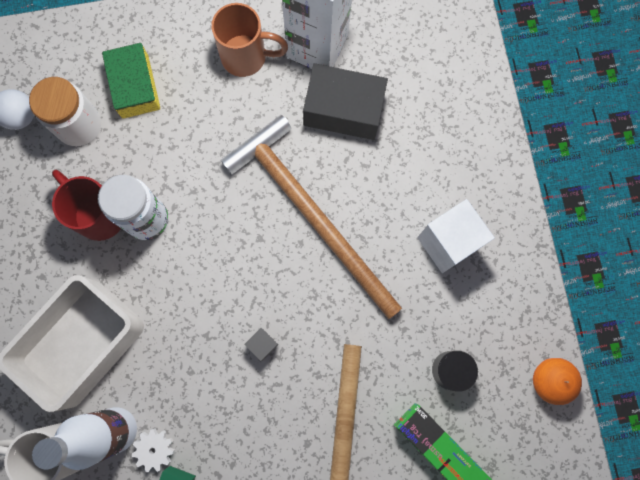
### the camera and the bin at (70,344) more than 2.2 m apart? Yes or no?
No.

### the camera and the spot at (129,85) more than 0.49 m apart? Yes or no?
Yes.

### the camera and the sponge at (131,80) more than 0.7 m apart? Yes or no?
Yes.

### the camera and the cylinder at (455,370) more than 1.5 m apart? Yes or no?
No.

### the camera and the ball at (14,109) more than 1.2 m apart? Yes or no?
No.

